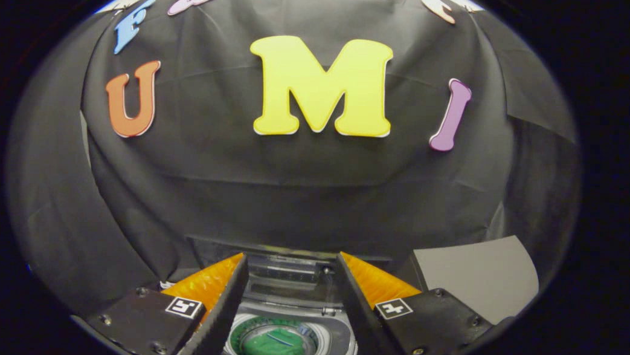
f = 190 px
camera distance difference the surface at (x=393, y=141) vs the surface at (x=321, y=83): 10 cm.
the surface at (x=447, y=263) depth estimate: 27 cm.
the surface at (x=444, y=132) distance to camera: 52 cm.
